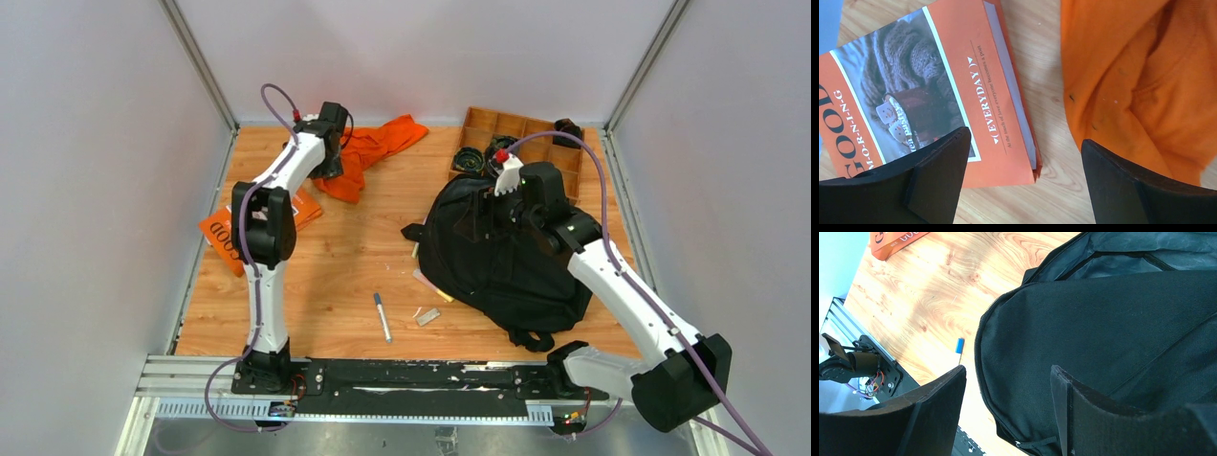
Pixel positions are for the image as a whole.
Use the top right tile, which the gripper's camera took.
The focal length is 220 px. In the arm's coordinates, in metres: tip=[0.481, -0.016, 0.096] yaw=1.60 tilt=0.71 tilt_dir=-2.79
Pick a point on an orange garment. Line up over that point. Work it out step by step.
Orange garment: pixel (1152, 66)
Going straight down, the gripper lands at: (1044, 119)
Error right in the picture ≈ 0.081 m
Error up in the picture ≈ 0.053 m
Picture right, in the arm's axes = (cos(yaw), sin(yaw)) = (cos(1.60), sin(1.60)) = (-0.029, 1.000)
Picture up, in the arm's axes = (-sin(yaw), cos(yaw)) = (-1.000, -0.029)
Move = error right × picture right + error up × picture up = 0.081 × (-0.029, 1.000) + 0.053 × (-1.000, -0.029) = (-0.055, 0.079) m
Target = tip + move = (0.481, -0.016) + (-0.055, 0.079) = (0.426, 0.063) m
Distance to move = √((-0.055)² + 0.079²) = 0.096 m
Lined up before the move (within 0.02 m)? 0.096 ≥ 0.02, so no
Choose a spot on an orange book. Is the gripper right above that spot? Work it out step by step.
Orange book: pixel (931, 92)
Going straight down, the gripper lands at: (1044, 119)
Error right in the picture ≈ -0.103 m
Error up in the picture ≈ 0.025 m
Picture right, in the arm's axes = (cos(yaw), sin(yaw)) = (cos(1.60), sin(1.60)) = (-0.029, 1.000)
Picture up, in the arm's axes = (-sin(yaw), cos(yaw)) = (-1.000, -0.029)
Move = error right × picture right + error up × picture up = -0.103 × (-0.029, 1.000) + 0.025 × (-1.000, -0.029) = (-0.022, -0.104) m
Target = tip + move = (0.481, -0.016) + (-0.022, -0.104) = (0.459, -0.120) m
Distance to move = √((-0.022)² + (-0.104)²) = 0.106 m
Lined up (within 0.02 m)? 0.106 ≥ 0.02, so no
